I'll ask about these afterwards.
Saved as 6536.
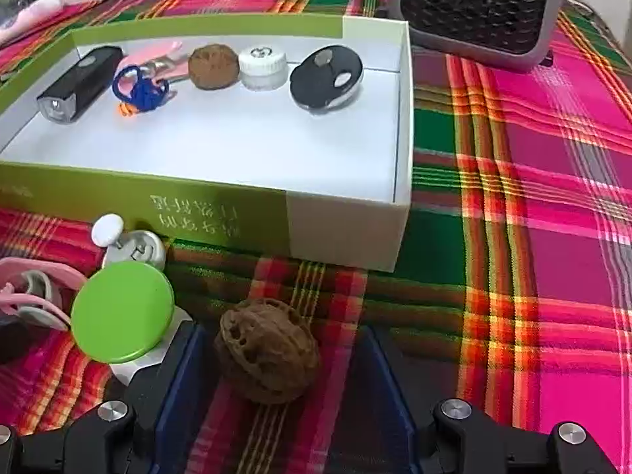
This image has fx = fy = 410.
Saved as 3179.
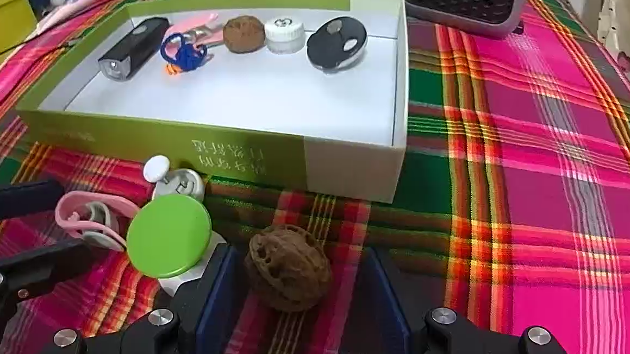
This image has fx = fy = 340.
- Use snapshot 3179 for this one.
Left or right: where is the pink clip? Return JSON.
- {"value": "left"}
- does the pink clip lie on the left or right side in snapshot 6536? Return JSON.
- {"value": "left"}
